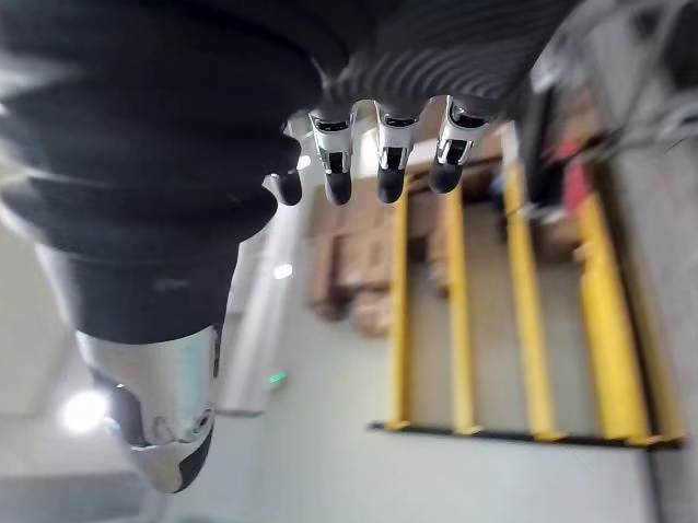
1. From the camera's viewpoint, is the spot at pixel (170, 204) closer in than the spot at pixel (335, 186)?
yes
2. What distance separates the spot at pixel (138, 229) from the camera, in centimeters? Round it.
6 centimeters
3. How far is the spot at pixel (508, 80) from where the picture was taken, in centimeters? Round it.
10 centimeters
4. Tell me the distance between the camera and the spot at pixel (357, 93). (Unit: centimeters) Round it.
11 centimeters
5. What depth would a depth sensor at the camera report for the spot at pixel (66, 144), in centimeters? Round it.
5 centimeters
